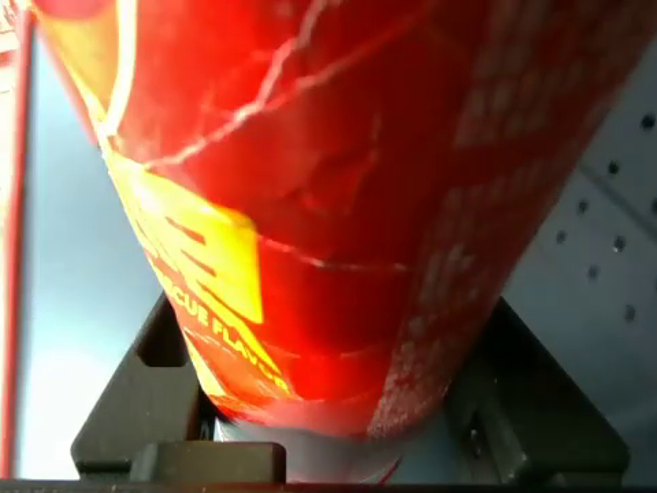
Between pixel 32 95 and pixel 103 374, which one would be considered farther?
pixel 32 95

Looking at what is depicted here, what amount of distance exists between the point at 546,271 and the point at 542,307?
0.021 meters

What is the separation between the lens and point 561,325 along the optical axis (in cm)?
25.1

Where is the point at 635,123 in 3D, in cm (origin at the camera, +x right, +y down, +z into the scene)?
(13.1, -5.3, 20.1)

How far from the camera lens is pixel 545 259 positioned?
10.39 inches

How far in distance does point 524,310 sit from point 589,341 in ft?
0.111

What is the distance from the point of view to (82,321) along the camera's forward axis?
23.6 cm

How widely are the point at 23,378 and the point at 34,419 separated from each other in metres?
0.024

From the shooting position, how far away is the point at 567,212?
0.804 ft

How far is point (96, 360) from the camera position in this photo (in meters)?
0.224

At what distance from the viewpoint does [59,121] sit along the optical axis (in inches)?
12.84

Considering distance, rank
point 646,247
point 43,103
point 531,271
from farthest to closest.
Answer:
point 43,103 > point 531,271 > point 646,247

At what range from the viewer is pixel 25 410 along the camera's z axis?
0.676ft

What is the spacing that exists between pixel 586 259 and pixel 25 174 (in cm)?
35.4

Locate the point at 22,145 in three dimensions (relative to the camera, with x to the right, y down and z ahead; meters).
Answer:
(-0.227, -0.075, 0.312)

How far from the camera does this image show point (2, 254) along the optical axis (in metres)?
0.253

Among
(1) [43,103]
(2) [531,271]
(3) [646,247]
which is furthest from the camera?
(1) [43,103]

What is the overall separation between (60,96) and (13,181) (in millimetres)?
92

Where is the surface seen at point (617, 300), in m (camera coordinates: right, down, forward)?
(0.142, 0.027, 0.230)

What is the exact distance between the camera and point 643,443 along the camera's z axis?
22.6cm
